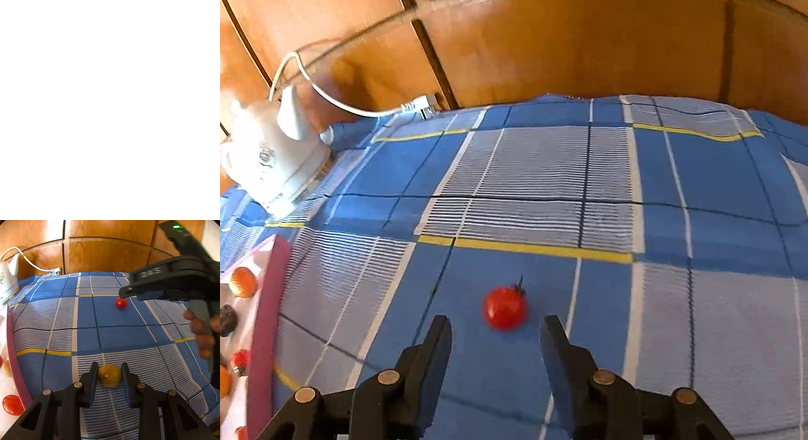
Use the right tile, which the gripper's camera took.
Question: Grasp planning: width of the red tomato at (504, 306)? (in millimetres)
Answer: 27mm

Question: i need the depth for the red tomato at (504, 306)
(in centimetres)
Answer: 16cm

